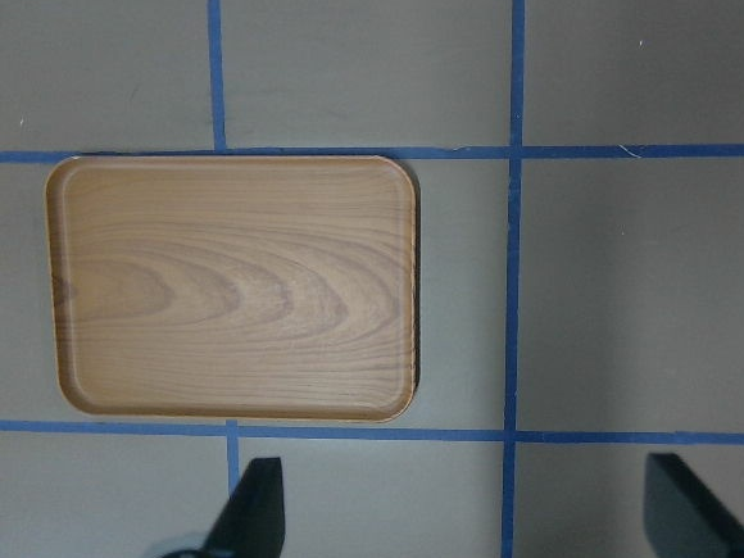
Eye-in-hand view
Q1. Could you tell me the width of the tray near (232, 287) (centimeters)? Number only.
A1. 31.5

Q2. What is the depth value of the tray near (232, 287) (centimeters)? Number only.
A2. 50.9

